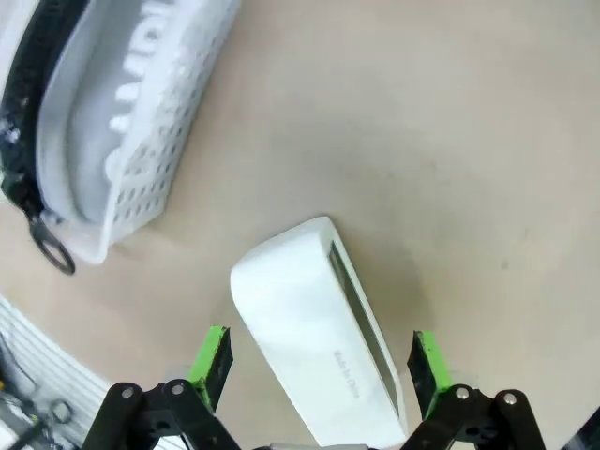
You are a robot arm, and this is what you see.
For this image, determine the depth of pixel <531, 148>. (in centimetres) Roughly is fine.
17 cm.
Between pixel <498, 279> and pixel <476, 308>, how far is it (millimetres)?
24 mm.
